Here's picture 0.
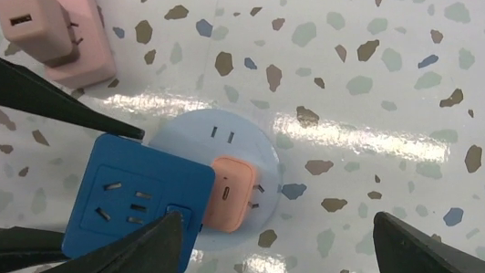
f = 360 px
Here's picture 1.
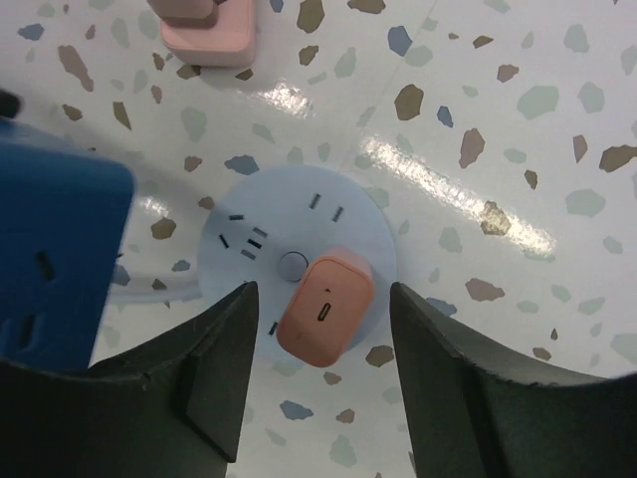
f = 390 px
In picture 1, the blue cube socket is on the left.
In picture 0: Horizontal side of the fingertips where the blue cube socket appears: left
